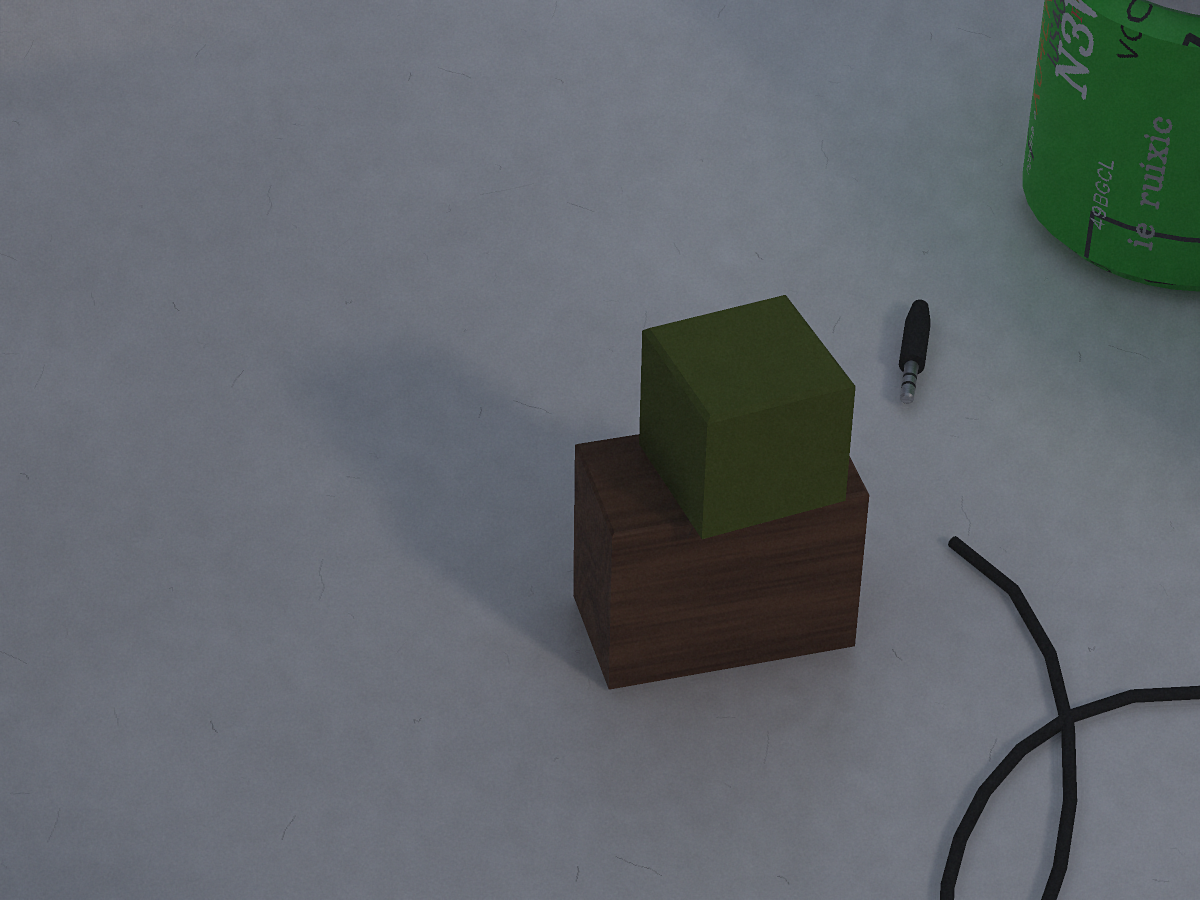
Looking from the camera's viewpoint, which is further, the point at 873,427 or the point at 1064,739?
the point at 873,427

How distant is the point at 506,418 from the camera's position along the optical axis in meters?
0.73

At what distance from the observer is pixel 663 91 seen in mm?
840

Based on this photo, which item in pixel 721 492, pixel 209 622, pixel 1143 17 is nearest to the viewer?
pixel 721 492

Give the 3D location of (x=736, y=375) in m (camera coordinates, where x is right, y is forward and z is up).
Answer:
(0.028, 0.613, 0.015)

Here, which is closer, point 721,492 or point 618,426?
point 721,492

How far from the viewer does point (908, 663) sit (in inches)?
26.12

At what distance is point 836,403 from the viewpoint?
614mm

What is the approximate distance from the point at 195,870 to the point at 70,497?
0.12 metres

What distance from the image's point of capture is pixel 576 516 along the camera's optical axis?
0.66 m

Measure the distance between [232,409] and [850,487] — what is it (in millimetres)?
171

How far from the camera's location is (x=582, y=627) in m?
0.67

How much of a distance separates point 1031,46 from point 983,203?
82mm

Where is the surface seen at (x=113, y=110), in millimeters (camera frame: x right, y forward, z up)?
(-136, 829, 95)

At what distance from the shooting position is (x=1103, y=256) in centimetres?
76.8

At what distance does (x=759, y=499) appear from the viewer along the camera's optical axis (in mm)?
622

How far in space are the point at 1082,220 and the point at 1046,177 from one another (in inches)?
0.64

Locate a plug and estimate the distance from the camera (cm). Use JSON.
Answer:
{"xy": [914, 348], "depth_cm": 74.0}
